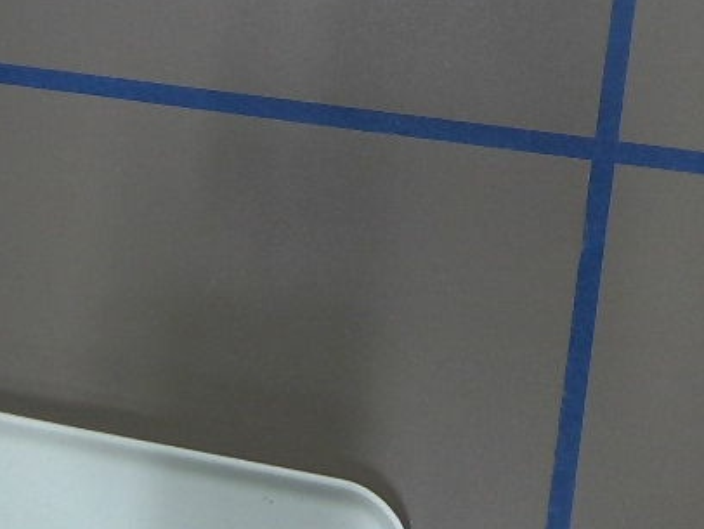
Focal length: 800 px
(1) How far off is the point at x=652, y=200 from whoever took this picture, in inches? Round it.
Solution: The depth is 14 in.
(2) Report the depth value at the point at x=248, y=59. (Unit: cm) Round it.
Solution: I'd say 37 cm.
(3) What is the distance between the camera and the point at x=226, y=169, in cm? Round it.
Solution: Around 37 cm.
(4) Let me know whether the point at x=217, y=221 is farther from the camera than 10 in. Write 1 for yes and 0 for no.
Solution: 1
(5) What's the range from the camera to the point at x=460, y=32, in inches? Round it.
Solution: The camera is 15 in from the point at x=460, y=32.
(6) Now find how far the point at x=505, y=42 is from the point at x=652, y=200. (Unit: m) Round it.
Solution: Roughly 0.10 m.
